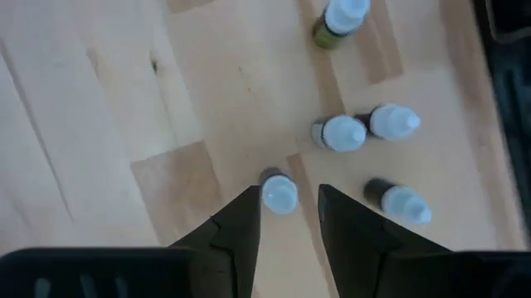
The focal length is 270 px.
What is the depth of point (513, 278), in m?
0.035
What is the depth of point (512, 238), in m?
0.183
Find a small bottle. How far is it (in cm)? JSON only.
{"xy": [340, 131], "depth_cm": 12.7}
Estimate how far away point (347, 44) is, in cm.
16.3
